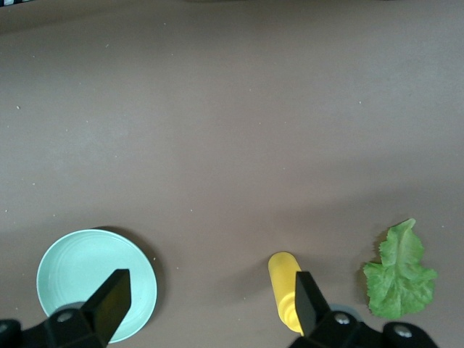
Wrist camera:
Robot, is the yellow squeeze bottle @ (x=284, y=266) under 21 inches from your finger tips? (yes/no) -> yes
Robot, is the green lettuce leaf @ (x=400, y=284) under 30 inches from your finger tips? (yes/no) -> yes
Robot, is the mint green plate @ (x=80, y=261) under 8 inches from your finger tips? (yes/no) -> no
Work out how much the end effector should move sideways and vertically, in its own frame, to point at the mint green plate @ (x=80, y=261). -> 9.7 inches to the left, 4.7 inches down
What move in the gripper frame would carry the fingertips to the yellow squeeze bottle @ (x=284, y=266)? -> 3.5 inches to the right, 4.1 inches down, 9.4 inches forward
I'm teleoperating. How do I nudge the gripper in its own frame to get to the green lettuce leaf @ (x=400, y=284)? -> 11.4 inches to the right, 6.1 inches down, 10.9 inches forward
